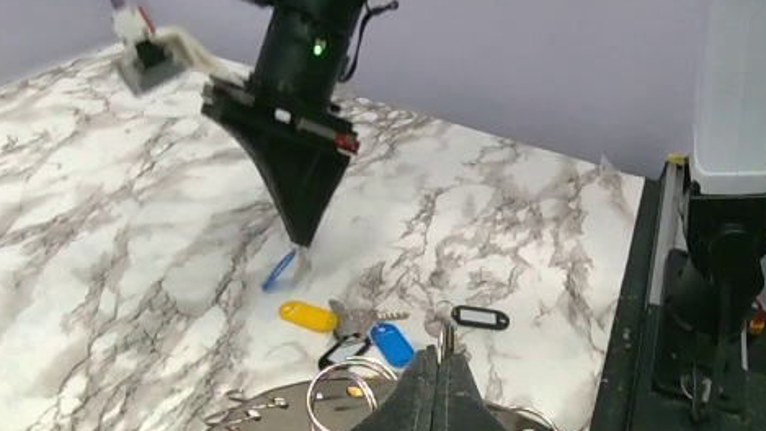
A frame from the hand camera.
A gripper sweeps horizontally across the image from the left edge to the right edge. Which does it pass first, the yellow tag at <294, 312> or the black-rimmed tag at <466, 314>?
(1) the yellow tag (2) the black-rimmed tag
1

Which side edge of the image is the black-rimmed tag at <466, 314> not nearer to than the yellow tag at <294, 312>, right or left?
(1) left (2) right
1

